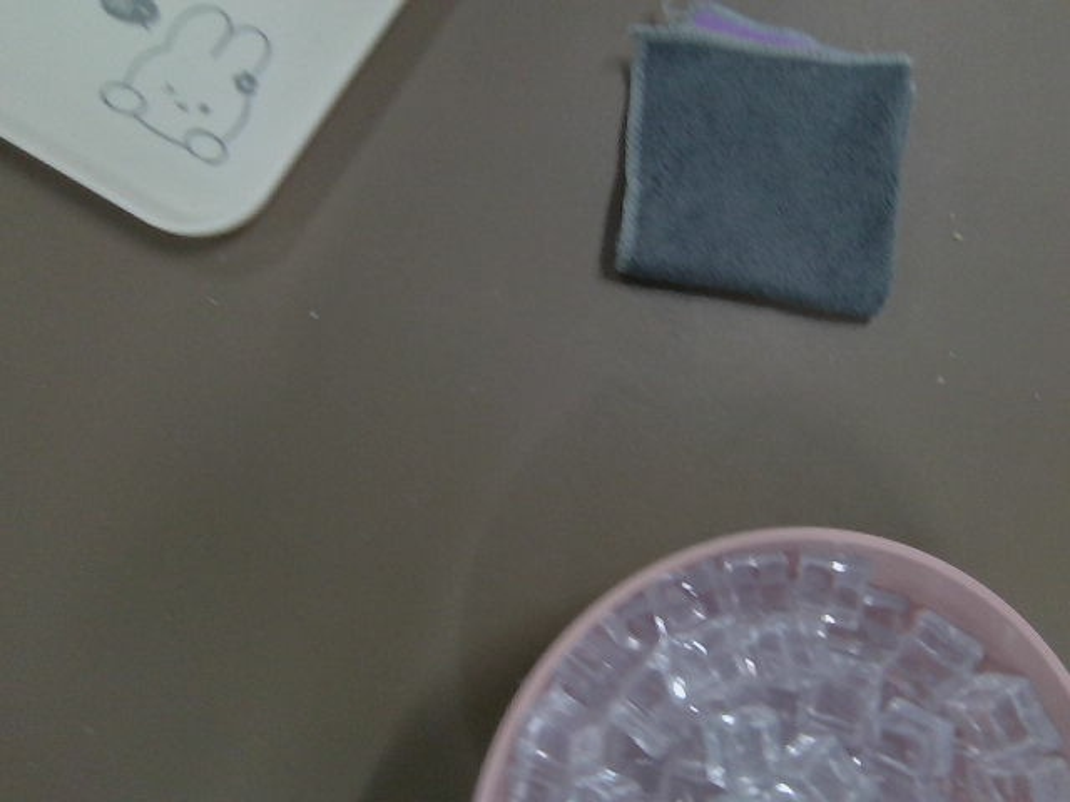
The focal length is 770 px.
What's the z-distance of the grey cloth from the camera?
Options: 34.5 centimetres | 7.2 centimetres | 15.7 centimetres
34.5 centimetres
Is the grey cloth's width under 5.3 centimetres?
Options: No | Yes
No
